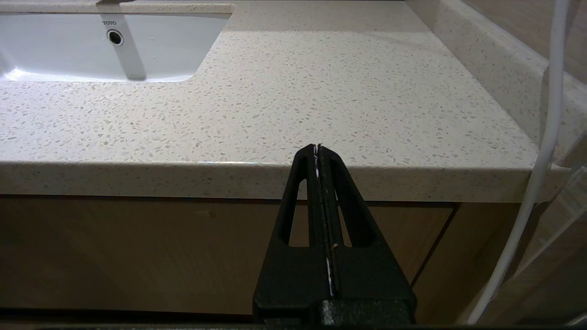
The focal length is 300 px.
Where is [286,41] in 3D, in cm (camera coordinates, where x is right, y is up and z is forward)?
(-1.0, 14.6, 34.5)

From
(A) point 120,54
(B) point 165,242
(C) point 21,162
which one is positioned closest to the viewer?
(C) point 21,162

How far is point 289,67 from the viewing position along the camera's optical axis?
29.0cm

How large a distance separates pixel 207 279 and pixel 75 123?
0.575 feet

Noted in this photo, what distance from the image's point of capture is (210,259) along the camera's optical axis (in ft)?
0.857

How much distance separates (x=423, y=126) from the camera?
214mm

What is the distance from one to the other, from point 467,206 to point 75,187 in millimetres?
274

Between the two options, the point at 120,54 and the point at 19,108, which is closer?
the point at 19,108

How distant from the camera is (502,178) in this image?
0.625ft

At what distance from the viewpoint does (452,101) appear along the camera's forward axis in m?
0.241

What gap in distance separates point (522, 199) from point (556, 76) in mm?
79

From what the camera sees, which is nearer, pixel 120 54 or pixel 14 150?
pixel 14 150

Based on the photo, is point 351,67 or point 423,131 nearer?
point 423,131

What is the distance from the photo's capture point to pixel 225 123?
0.214 metres

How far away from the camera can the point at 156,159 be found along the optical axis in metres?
0.186

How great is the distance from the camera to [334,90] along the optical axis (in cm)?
25.4

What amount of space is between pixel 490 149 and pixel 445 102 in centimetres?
5.8

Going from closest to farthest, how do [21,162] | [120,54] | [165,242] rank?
[21,162] → [165,242] → [120,54]

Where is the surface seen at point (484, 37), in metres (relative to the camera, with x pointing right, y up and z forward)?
(0.177, 0.121, 0.275)

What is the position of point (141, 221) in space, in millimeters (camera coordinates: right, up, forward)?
(-118, -42, 227)

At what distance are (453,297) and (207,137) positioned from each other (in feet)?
0.924

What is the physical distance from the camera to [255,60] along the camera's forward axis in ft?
0.991

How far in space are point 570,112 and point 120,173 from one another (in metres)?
0.287
